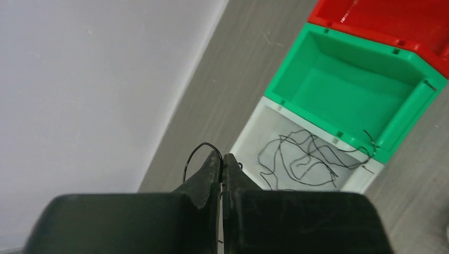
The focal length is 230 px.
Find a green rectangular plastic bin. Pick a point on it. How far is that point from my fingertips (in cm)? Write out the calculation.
Where the fingertips would meet: pixel (220, 155), depth ≈ 14.9 cm
Green rectangular plastic bin: pixel (357, 84), depth ≈ 34.6 cm
Forward = object depth - fingertip depth = 34.6 - 14.9 = 19.7 cm
Right of the fingertips ≈ 20.5 cm
Down from the fingertips ≈ -8.4 cm
Straight-line distance = sqrt(forward^2 + right^2 + down^2) = sqrt(19.7^2 + 20.5^2 + (-8.4)^2) = 29.6 cm
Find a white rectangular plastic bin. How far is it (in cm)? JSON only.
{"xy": [273, 121], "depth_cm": 39.6}
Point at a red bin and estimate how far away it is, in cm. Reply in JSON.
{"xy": [406, 24], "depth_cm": 32.0}
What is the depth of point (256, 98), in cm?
44.8
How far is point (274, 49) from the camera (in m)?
0.440
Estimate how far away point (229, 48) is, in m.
0.507
